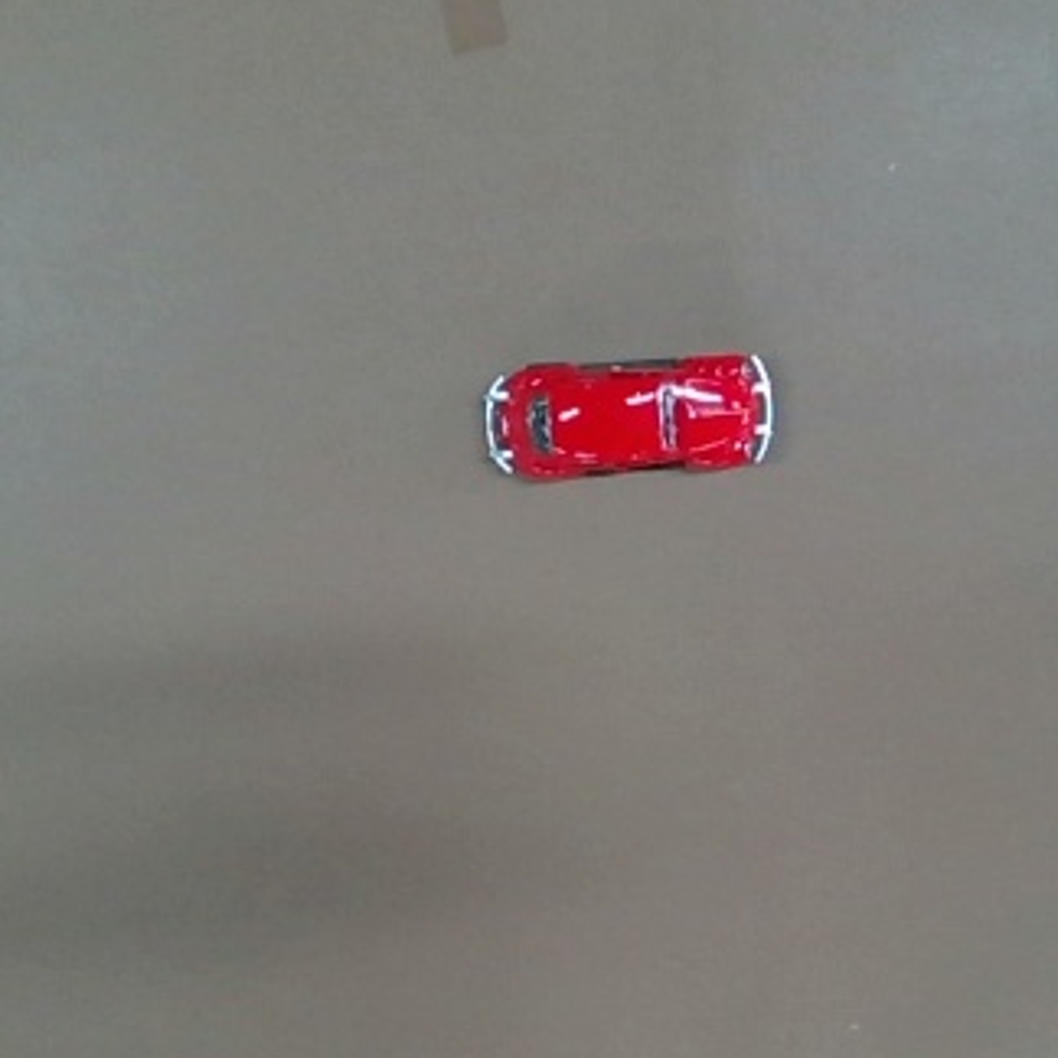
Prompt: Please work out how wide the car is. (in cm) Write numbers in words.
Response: five centimetres

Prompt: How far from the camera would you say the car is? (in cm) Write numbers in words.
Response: fifty-two centimetres

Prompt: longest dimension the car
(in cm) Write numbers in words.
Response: twelve centimetres

